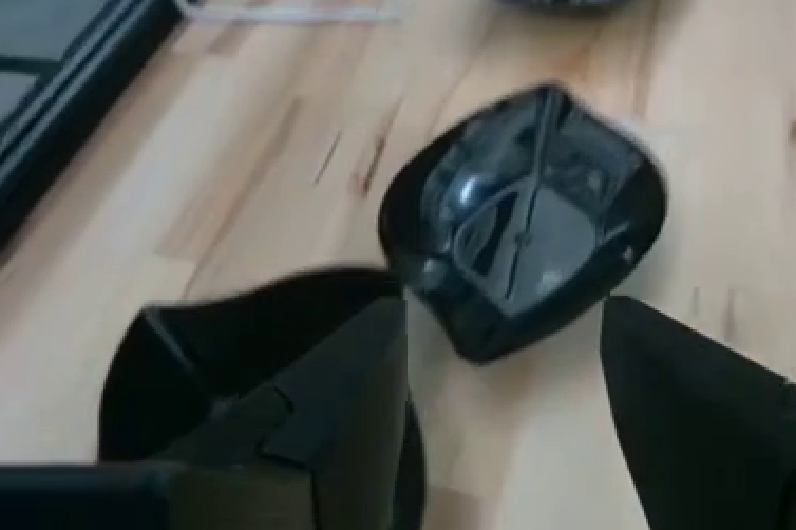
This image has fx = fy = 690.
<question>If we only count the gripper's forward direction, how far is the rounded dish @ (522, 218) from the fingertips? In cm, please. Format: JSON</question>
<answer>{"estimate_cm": 10.3}</answer>
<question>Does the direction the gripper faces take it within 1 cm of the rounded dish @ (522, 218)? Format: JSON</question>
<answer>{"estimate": false}</answer>
